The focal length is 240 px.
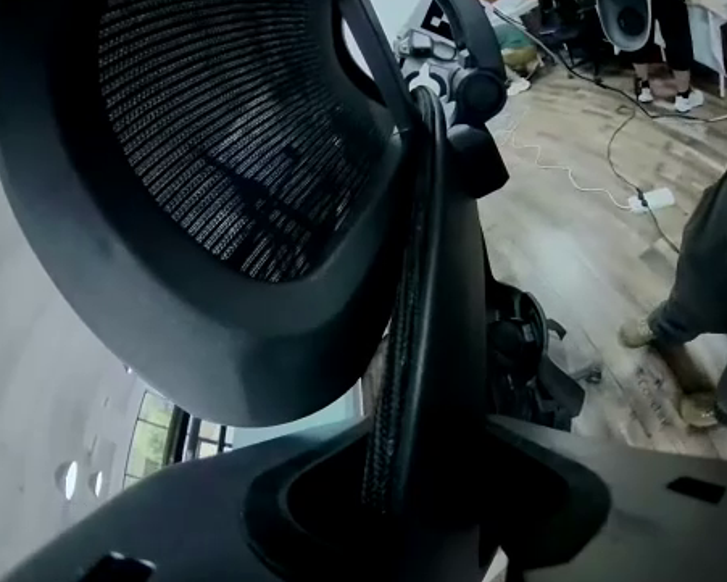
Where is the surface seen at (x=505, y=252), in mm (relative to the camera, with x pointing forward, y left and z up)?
(1390, -907, 263)

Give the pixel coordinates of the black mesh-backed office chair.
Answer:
(220, 129)

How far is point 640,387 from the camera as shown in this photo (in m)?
0.532

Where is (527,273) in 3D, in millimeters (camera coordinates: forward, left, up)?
(1201, -943, 112)

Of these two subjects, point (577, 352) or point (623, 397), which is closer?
point (623, 397)

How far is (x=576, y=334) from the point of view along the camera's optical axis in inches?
33.26

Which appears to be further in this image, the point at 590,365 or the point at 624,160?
the point at 624,160

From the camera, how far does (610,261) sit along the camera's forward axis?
84.1 cm

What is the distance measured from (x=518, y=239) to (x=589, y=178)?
702 mm

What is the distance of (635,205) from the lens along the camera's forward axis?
0.795 metres

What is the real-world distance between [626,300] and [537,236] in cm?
68.1

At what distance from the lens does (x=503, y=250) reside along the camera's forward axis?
140.5 centimetres

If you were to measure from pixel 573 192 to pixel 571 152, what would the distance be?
0.511 m

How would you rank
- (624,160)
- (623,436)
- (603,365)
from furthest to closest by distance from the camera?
(624,160) → (603,365) → (623,436)

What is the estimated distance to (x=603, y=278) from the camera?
840mm

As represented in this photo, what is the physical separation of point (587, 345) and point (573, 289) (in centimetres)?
31.8

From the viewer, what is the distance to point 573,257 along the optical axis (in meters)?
1.017

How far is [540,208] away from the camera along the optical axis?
1325mm
